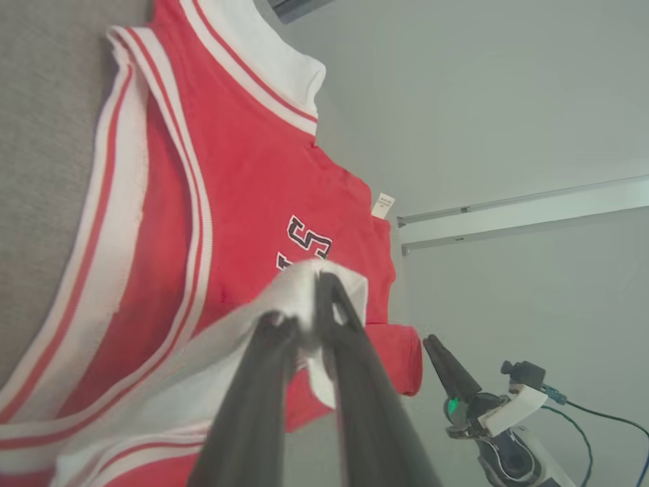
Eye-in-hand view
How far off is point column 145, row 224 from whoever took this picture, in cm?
14.5

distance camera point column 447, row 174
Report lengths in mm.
1129

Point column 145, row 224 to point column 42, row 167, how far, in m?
0.043

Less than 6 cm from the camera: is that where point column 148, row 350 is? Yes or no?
no

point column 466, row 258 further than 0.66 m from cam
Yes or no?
yes

